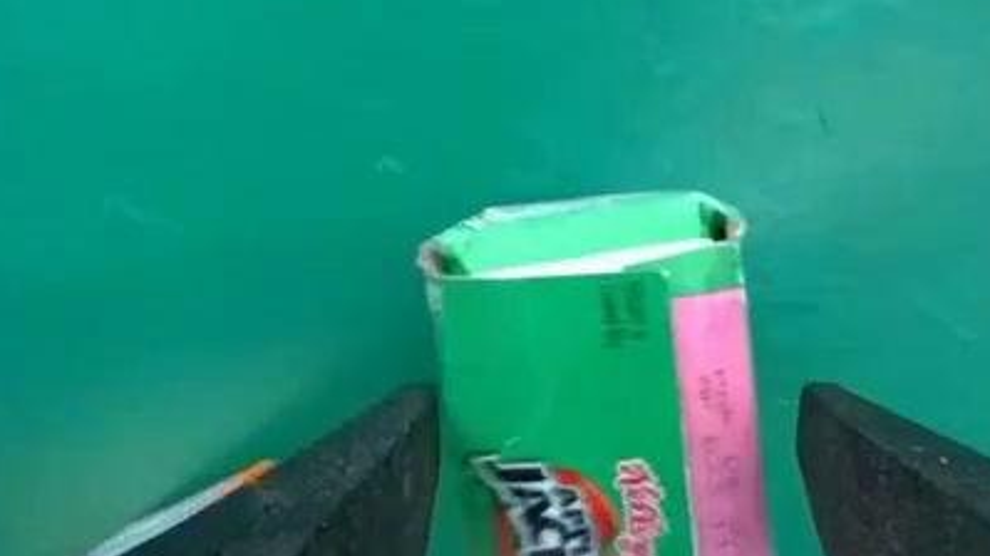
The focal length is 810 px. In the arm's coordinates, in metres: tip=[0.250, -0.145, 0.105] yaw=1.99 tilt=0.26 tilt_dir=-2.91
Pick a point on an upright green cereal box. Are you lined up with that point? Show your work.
Upright green cereal box: at (591, 430)
Where the gripper would land: (622, 416)
Gap right in the picture ≈ -0.005 m
Gap up in the picture ≈ 0.001 m
Picture right, in the arm's axes = (cos(yaw), sin(yaw)) = (cos(1.99), sin(1.99)) = (-0.407, 0.913)
Picture up, in the arm's axes = (-sin(yaw), cos(yaw)) = (-0.913, -0.407)
Move = gap right × picture right + gap up × picture up = -0.005 × (-0.407, 0.913) + 0.001 × (-0.913, -0.407) = (0.001, -0.005) m
Target = tip + move = (0.250, -0.145) + (0.001, -0.005) = (0.251, -0.150) m
Distance to move = √(0.001² + (-0.005)²) = 0.005 m
Lined up (within 0.02 m)? 0.005 < 0.02, so yes
